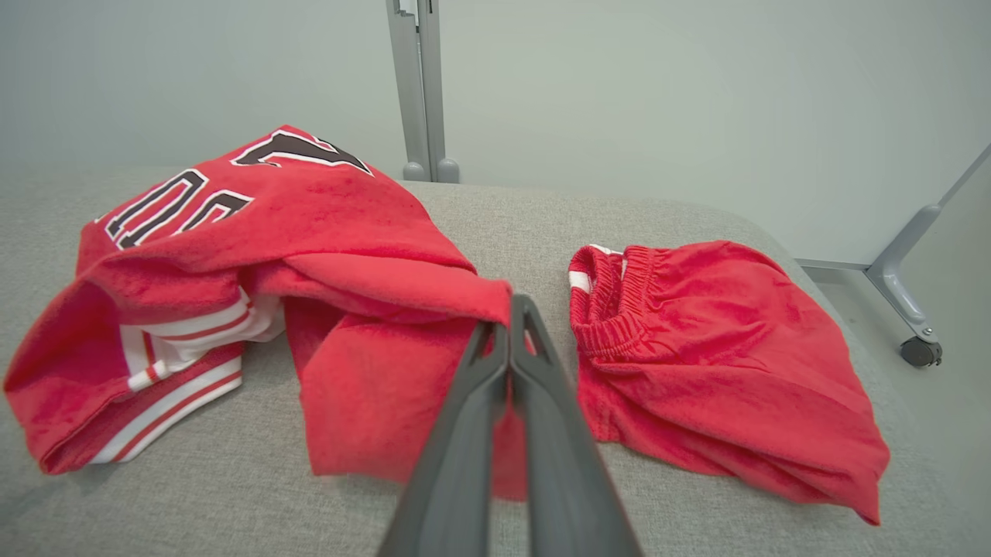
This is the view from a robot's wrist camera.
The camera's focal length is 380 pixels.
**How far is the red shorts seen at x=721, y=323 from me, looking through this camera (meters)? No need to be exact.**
Close to 0.21 meters.

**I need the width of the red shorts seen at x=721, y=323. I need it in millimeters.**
Approximately 151 millimeters.

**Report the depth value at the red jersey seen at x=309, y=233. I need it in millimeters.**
About 173 millimeters from the camera.

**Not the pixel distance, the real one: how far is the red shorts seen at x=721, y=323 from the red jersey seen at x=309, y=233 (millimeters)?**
That's roughly 218 millimeters.

